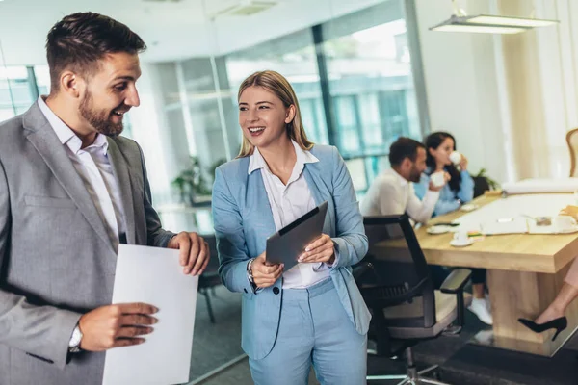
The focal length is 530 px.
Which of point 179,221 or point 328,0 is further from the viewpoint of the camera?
point 328,0

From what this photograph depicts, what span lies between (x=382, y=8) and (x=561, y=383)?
3.77m

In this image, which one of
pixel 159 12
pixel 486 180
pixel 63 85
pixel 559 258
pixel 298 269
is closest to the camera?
pixel 63 85

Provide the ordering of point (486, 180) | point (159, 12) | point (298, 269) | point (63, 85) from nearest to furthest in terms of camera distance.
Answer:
point (63, 85)
point (298, 269)
point (159, 12)
point (486, 180)

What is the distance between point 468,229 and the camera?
297 cm

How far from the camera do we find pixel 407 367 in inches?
111

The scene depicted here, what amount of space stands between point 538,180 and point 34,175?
385 cm

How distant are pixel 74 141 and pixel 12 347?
1.58 ft

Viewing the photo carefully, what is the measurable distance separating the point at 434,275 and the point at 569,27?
3077mm

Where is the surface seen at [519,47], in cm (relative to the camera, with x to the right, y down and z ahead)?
(233, -147, 537)

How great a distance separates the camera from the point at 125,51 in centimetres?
124

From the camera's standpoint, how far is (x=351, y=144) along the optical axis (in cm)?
516

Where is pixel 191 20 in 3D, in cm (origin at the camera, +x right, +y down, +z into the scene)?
(-67, -117, 361)

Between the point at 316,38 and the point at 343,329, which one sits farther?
the point at 316,38

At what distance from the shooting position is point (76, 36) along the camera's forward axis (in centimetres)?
119

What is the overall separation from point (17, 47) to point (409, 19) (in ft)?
12.9

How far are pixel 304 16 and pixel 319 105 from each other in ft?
2.62

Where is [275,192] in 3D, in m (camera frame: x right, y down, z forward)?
(-0.05, 0.00, 1.77)

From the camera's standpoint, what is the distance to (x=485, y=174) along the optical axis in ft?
18.3

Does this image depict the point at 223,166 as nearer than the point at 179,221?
Yes

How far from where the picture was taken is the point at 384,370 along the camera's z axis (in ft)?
10.4

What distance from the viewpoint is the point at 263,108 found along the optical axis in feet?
5.79

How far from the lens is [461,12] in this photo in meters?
3.54
